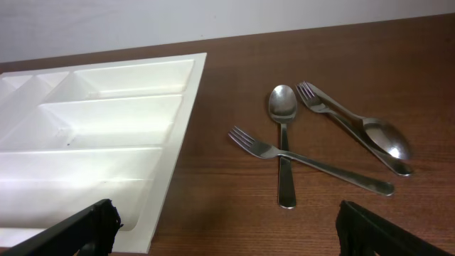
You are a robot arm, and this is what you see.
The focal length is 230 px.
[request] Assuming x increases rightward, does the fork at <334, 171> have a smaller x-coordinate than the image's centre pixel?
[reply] no
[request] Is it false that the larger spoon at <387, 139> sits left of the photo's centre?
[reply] yes
